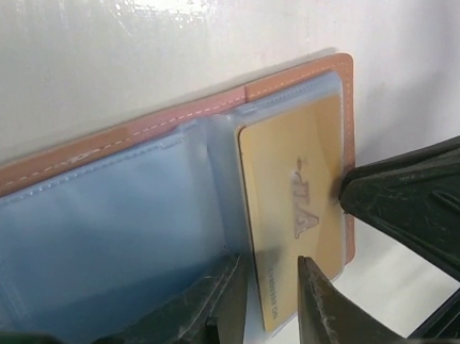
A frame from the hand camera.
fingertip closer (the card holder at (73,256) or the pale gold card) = the pale gold card
